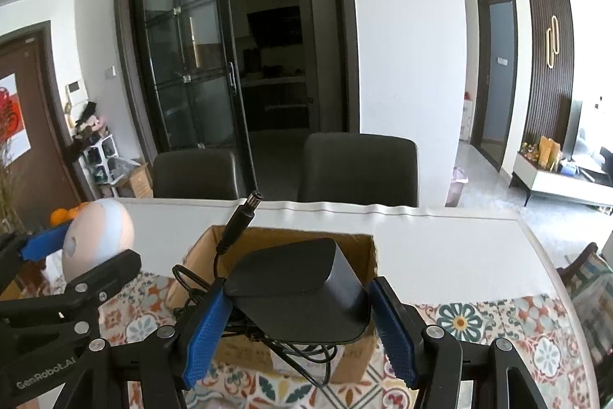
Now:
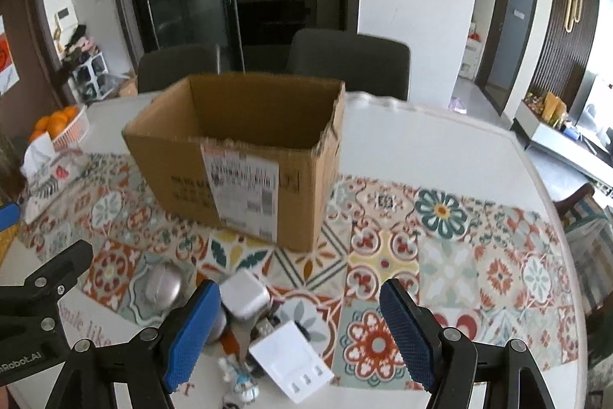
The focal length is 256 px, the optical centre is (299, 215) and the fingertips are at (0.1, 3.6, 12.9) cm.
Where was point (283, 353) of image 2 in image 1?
out of view
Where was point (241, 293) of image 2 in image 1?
out of view
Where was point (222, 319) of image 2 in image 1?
out of view
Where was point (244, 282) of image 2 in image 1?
out of view
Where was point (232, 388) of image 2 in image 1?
out of view
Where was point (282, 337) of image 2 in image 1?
out of view
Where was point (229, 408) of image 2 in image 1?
out of view
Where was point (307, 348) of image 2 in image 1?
out of view
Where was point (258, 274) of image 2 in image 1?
[306, 405]
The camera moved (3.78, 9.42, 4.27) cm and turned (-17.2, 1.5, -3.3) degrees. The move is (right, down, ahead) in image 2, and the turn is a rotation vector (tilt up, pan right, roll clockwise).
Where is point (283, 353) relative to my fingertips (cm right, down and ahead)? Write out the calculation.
Same point in image 1: out of view, so can't triangulate
Depth ~ 20.9 cm
Right of the camera ~ -1.4 cm
Down from the camera ~ 12.6 cm
Offset = (right, down, depth) - fingertips = (-1.4, 12.6, 20.9) - (0.1, 3.6, 12.9) = (-1.5, 9.0, 8.0) cm
If I closed now, would that point be between the fingertips? no
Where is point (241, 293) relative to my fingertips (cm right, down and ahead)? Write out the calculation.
Same point in image 1: out of view, so can't triangulate
Depth ~ 25.5 cm
Right of the camera ~ -6.1 cm
Down from the camera ~ 8.2 cm
Offset = (right, down, depth) - fingertips = (-6.1, 8.2, 25.5) - (0.1, 3.6, 12.9) = (-6.2, 4.6, 12.6) cm
If I closed now, would that point be between the fingertips? no
